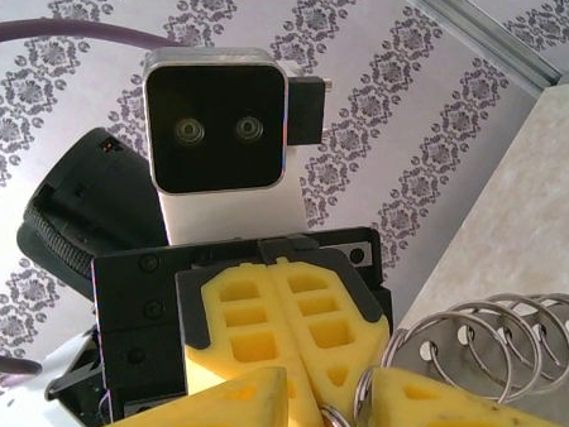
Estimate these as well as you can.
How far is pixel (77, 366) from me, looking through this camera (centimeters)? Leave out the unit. 29.2
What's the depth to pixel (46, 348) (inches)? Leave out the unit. 29.2
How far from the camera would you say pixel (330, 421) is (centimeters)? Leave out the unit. 9.7
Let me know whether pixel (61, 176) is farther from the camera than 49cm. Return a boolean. false
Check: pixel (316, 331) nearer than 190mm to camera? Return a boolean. true
